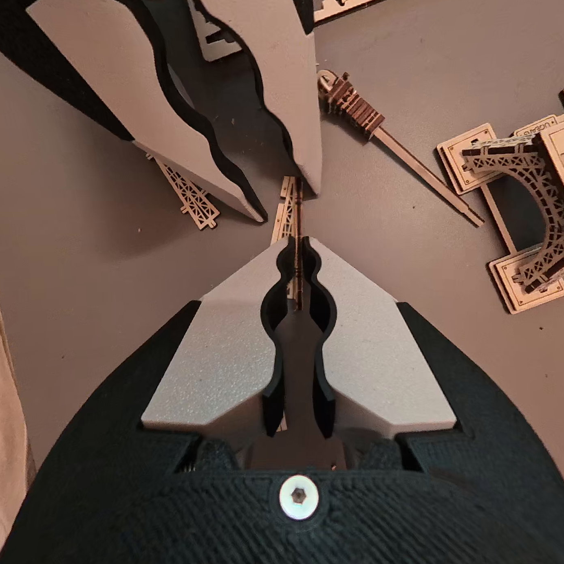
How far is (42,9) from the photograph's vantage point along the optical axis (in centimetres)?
9.0

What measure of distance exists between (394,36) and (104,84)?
0.13 meters

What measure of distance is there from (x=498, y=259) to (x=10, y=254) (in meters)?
0.25

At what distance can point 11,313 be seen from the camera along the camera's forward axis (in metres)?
0.19

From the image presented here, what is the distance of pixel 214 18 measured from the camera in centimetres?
9.7

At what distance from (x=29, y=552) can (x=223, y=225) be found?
0.13 metres

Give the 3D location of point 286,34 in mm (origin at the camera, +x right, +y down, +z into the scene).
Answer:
(2, -79, 101)

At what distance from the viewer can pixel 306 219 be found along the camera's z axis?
6.27 inches

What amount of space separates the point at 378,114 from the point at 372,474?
0.464 ft

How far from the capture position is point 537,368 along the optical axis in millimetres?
144

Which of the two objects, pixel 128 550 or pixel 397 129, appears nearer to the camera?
pixel 128 550

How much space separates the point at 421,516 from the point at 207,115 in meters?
0.18

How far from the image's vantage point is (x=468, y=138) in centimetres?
13.9

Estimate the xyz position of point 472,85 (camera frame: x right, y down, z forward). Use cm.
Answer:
(8.9, -9.2, 14.3)

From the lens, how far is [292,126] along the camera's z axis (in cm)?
12.1

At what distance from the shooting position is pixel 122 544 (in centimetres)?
4.8

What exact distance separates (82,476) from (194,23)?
19.4 centimetres

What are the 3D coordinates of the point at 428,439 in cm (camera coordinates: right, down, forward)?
(2.8, 2.9, 6.1)

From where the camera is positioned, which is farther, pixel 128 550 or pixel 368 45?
pixel 368 45

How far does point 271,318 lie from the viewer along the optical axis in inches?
4.14
